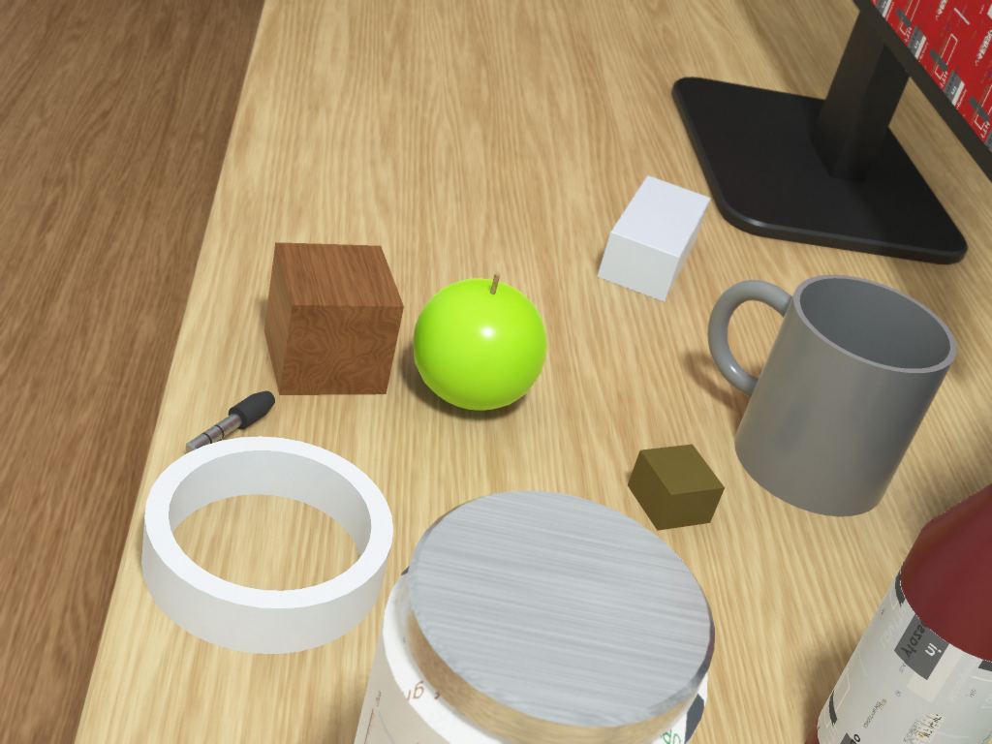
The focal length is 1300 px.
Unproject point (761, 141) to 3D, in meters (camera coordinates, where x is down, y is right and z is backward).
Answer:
(-0.160, 0.185, -0.907)

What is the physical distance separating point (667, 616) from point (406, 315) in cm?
34.6

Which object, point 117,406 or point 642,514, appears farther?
point 117,406

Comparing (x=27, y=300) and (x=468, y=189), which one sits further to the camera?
(x=27, y=300)

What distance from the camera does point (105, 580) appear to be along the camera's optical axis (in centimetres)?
157.2

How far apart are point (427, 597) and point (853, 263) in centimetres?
55.3

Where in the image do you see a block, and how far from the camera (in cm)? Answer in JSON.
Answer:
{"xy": [653, 238], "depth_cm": 71.7}

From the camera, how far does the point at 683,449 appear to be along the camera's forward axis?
22.98 inches

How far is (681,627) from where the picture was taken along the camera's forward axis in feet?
1.110

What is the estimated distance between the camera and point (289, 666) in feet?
1.531

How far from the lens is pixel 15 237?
6.906 feet

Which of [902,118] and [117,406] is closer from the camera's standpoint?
[902,118]

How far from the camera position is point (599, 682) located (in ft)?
1.041

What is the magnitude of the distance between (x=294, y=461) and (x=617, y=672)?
0.235 meters

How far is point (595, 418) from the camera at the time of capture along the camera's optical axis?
62.5 centimetres

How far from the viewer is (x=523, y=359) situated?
1.904ft

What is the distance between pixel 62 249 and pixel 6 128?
16.20 inches

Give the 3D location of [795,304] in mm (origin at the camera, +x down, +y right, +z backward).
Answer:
(-30, 134, -581)
